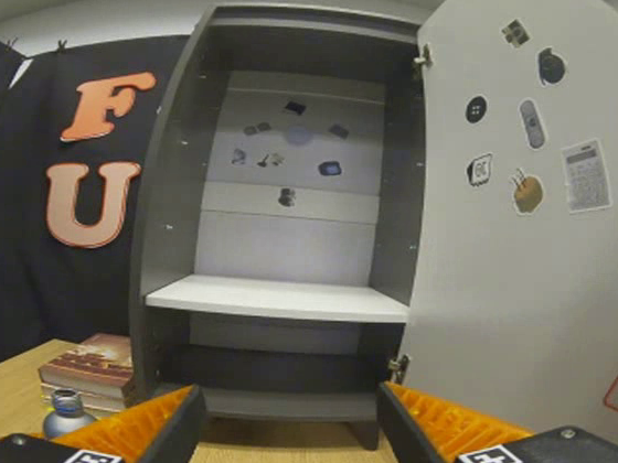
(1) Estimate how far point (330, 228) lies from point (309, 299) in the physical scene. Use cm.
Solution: 28.3 centimeters
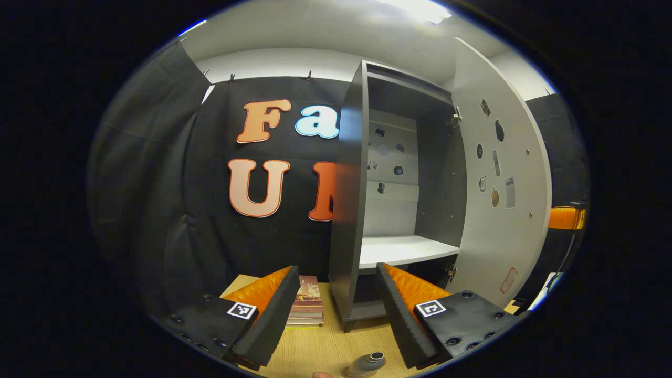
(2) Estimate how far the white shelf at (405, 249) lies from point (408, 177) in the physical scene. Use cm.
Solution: 37.1 centimeters
